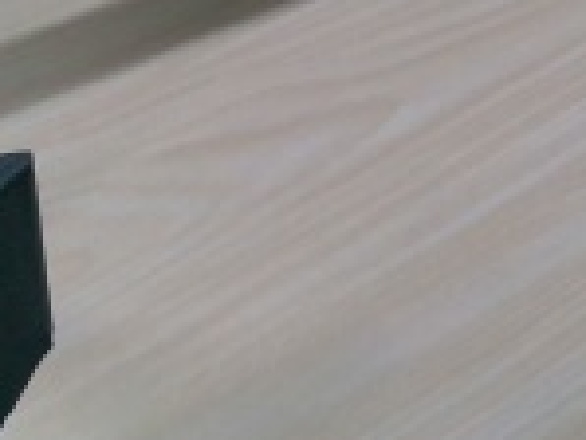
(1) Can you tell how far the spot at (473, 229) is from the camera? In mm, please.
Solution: 225 mm
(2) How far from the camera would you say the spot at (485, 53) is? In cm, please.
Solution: 28.7 cm
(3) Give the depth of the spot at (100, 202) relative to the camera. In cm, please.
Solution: 24.9 cm
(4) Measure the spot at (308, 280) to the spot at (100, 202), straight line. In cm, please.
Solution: 7.0 cm
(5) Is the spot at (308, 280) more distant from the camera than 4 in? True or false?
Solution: True
